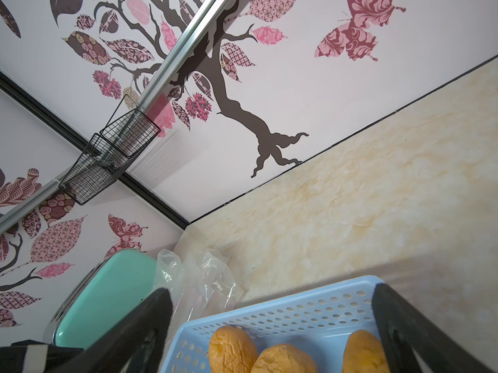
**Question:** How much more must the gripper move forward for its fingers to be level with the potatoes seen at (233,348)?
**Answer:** 86 mm

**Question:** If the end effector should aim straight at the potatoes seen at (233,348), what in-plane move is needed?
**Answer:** Left: 51 mm / down: 213 mm

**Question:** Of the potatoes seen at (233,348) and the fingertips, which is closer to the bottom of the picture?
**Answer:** The potatoes seen at (233,348)

